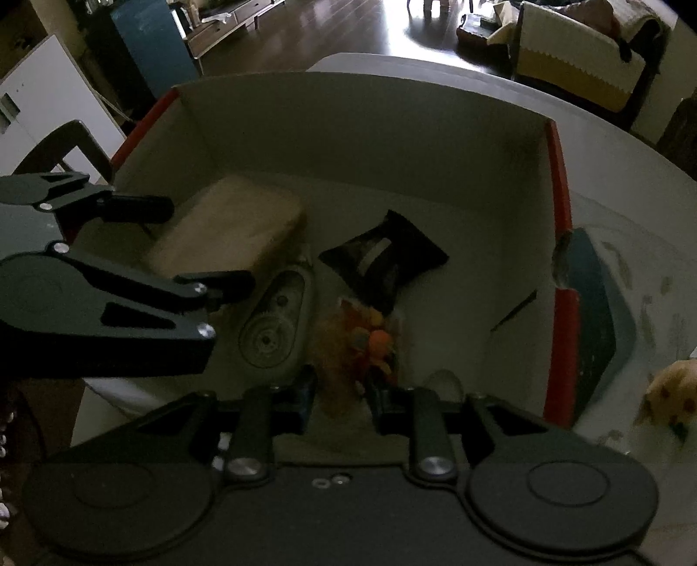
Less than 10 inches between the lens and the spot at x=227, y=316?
yep
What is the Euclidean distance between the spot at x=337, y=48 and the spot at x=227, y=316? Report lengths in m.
~2.251 metres
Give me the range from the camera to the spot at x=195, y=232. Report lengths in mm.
~197 millimetres
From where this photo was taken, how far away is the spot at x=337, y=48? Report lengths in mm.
~1702 millimetres
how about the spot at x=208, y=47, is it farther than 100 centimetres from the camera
yep
